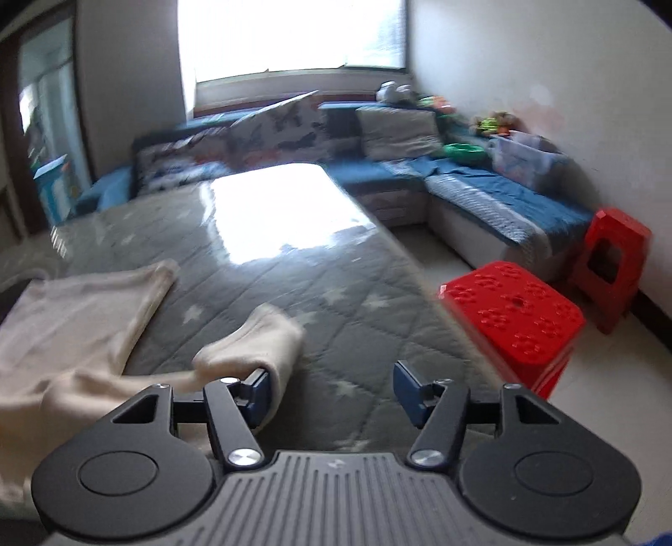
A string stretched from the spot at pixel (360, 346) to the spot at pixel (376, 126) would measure 6.8 ft.
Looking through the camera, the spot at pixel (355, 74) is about 7.6 ft away.
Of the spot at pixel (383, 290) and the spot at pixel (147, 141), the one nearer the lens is the spot at pixel (383, 290).
